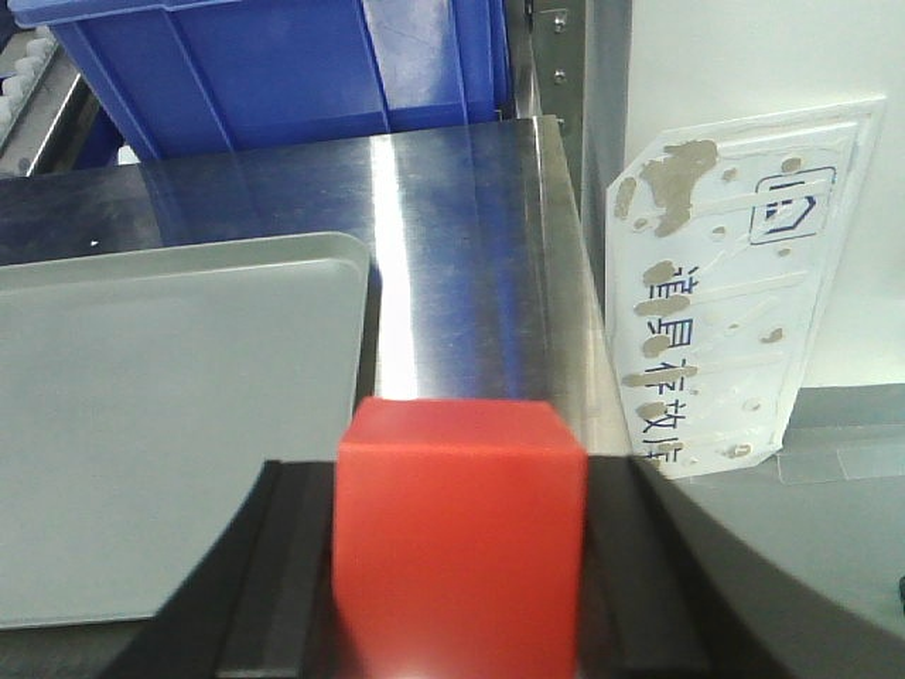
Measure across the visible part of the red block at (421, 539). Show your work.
Physical size ≈ 3.3 cm
Endpoints: (334, 538), (580, 541)
Apparent size = √((580 - 334)² + (541 - 538)²) = 246 px
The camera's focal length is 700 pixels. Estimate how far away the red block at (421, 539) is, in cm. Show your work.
Distance from the camera = focal length × physical size / apparent size = 700 × 3.3 / 246 = 9.4 cm
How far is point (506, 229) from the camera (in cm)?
45.4
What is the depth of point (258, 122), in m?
0.574
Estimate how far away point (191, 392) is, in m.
0.383
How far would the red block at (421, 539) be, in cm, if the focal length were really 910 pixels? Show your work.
Distance from the camera = focal length × physical size / apparent size = 910 × 3.3 / 246 = 12.2 cm
